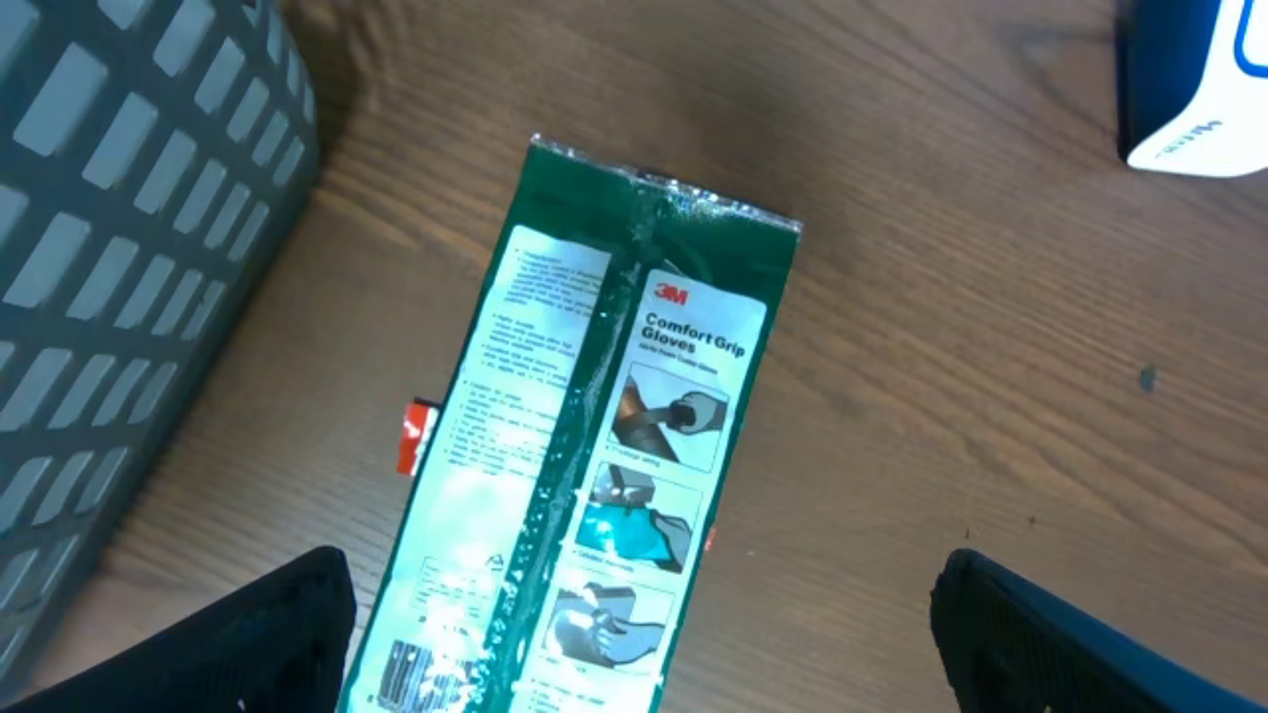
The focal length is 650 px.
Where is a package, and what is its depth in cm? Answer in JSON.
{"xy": [529, 611], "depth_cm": 28.4}
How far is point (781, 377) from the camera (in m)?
0.334
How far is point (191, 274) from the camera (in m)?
0.249
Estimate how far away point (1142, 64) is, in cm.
36.6
